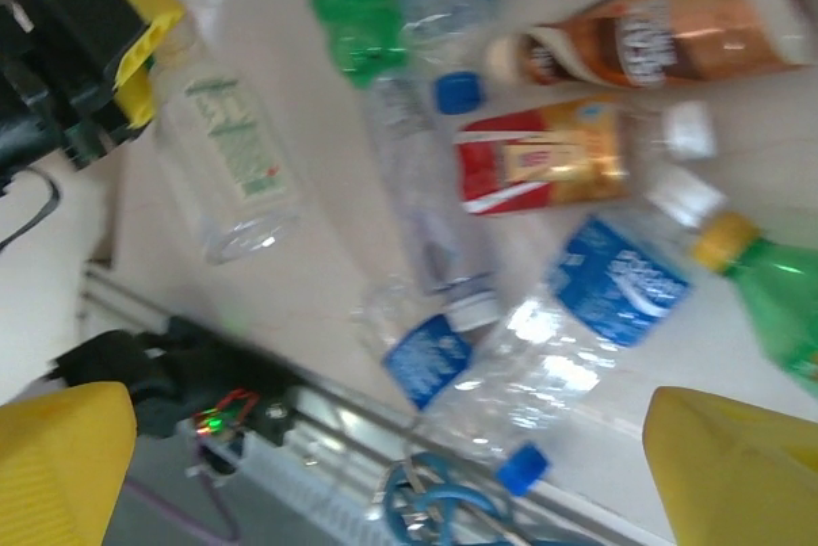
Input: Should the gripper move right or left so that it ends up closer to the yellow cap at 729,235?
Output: Right
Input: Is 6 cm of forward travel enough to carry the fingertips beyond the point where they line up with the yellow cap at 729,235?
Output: No
